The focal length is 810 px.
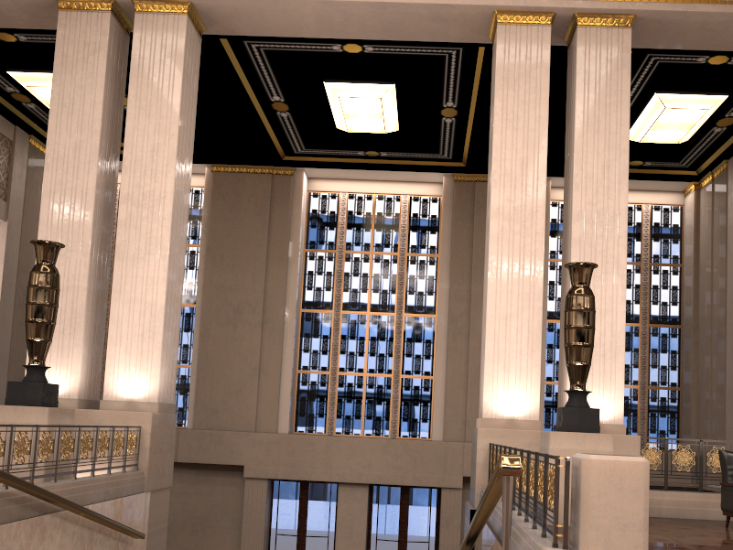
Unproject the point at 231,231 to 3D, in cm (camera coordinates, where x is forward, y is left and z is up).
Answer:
(1746, 287, 91)

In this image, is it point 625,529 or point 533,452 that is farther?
point 533,452

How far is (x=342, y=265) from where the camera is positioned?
58.4ft

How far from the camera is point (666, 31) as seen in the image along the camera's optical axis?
431 inches

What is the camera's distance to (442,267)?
17080mm

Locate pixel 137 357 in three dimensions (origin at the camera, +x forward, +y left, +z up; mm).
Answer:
(10239, 2881, -1046)

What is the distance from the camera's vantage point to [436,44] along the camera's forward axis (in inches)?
463

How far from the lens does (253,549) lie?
1590cm

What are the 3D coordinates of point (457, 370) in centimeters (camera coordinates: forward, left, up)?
(1660, -188, -198)

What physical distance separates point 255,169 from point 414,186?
11.3ft

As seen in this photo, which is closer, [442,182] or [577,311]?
[577,311]

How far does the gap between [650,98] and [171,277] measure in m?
8.25

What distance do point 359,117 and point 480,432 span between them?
22.9 ft

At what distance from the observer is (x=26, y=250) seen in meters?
16.5

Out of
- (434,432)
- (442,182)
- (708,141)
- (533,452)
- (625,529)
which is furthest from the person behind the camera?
(442,182)

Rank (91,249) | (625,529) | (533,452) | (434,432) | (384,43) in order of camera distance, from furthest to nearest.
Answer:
(434,432), (384,43), (91,249), (533,452), (625,529)

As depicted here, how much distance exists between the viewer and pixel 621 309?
992cm

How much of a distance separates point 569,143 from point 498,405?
3621mm

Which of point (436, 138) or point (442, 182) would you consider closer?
point (436, 138)

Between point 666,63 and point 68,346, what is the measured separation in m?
9.38

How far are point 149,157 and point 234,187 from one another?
6914 mm

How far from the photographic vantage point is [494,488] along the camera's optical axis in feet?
17.1

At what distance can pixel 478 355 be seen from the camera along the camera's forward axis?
16.6 meters
